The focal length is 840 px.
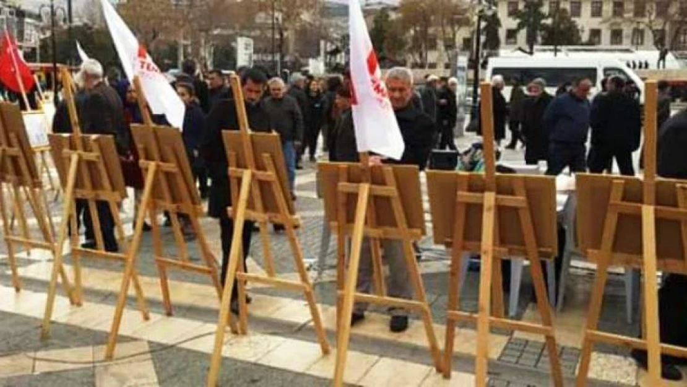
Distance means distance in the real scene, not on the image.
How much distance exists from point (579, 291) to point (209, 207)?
2954 millimetres

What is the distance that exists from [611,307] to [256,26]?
66.7 metres

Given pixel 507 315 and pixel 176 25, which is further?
pixel 176 25

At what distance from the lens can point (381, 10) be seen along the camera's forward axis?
250 ft

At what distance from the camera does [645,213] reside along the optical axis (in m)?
3.60

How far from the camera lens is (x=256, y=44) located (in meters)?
71.6

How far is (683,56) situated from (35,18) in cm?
5256

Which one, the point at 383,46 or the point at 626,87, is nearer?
the point at 626,87

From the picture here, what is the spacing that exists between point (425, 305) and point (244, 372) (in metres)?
1.15

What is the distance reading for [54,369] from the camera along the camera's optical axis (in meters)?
4.93

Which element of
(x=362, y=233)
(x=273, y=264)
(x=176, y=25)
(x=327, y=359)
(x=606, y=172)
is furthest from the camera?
(x=176, y=25)

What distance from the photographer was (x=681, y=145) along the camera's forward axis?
4707 mm

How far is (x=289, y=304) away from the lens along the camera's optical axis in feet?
20.5

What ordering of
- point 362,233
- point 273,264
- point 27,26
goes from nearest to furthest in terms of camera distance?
1. point 362,233
2. point 273,264
3. point 27,26

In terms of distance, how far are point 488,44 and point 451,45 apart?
12.8 ft

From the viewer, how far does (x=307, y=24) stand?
70062 millimetres

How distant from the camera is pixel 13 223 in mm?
8961

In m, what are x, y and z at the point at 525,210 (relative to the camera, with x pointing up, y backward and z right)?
(-0.08, -3.91, 0.85)

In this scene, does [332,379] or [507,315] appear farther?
[507,315]

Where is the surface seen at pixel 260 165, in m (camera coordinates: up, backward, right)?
(0.16, -4.94, -0.49)

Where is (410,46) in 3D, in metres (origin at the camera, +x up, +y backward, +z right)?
(12.42, -71.19, 5.69)

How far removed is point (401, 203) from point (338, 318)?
2.58ft

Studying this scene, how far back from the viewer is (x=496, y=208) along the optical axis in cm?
400
